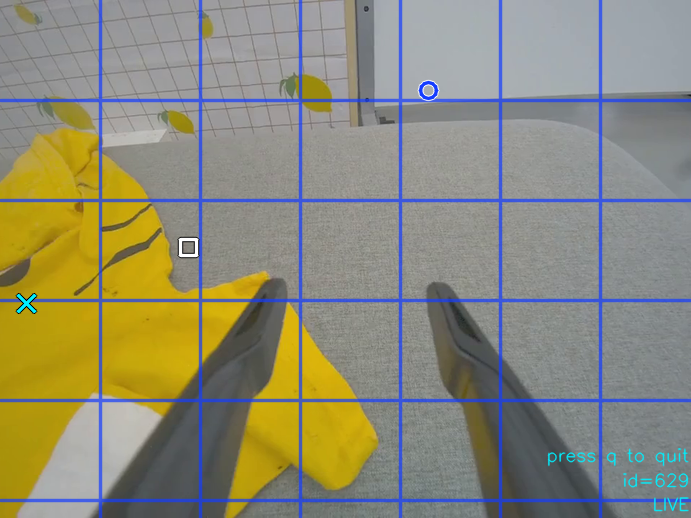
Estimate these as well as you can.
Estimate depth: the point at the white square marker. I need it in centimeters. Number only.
26.3
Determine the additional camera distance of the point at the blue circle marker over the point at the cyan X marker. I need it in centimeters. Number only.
78.9
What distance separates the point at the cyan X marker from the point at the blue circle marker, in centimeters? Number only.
104.3
